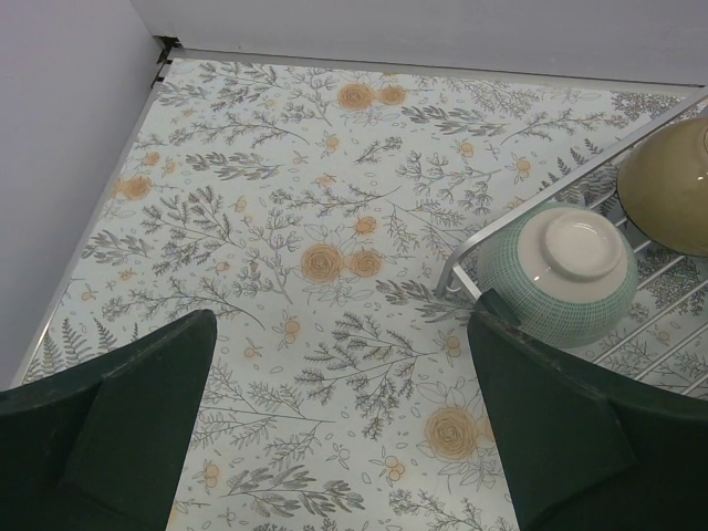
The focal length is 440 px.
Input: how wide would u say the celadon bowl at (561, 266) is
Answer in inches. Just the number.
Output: 3.8
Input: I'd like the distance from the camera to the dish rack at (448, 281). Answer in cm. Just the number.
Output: 34.3
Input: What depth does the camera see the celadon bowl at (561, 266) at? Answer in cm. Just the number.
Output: 27.4
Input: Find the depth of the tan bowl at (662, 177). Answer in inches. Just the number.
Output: 12.4
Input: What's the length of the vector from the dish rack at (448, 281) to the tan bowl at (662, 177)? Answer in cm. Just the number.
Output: 17.3
